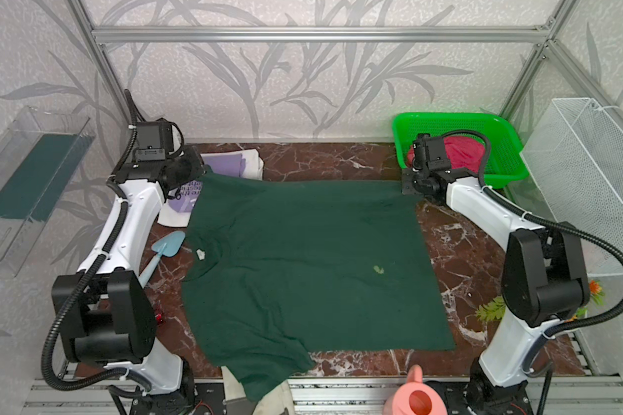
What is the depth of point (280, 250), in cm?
97.4
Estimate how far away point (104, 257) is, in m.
0.47
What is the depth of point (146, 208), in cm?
56.0
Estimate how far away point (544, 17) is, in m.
0.96
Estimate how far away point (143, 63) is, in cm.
105.7
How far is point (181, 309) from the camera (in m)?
0.88
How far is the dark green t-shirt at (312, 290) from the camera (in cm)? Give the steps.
Opposite edges: (191, 323), (434, 258)
Real span ≈ 63.0 cm
Span in pixels = √((434 - 191)² + (323 - 258)²) = 252 px
Focal length ≈ 370 px
Distance = focal length × real span / span in pixels = 370 × 63.0 / 252 = 92.5 cm
